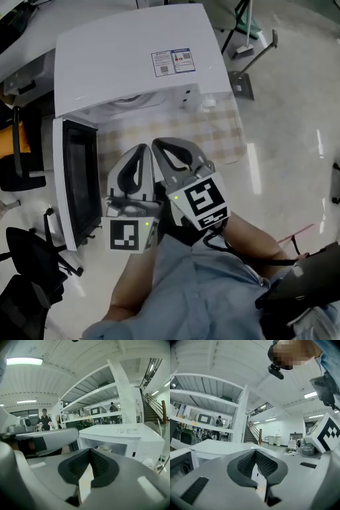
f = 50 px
**Question:** Where along the depth axis is the microwave at [132, 436], counting from the camera? Measure in cm. Round it.
**Answer:** Depth: 12 centimetres.

**Question:** How far does the person at [45, 419] lie from the point of view of this shot? Measure in cm. Round it.
**Answer:** Somewhere near 152 centimetres.

**Question:** From this vantage point, how far off is the surface at [110, 395]? Measure in cm. Round it.
**Answer:** The camera is 94 centimetres from the surface at [110, 395].

**Question:** What's the spatial distance between the person at [45, 419] and the microwave at [132, 436]? Measure in cm. Round it.
**Answer:** Roughly 208 centimetres in a straight line.

**Question:** What is the distance between the camera and the surface at [86, 423]? Measure in cm. Round it.
**Answer:** The surface at [86, 423] sits about 135 centimetres away.

**Question:** The surface at [104, 416] and the surface at [110, 395]: distance? Measure in cm. Round it.
**Answer:** Estimated: 63 centimetres.

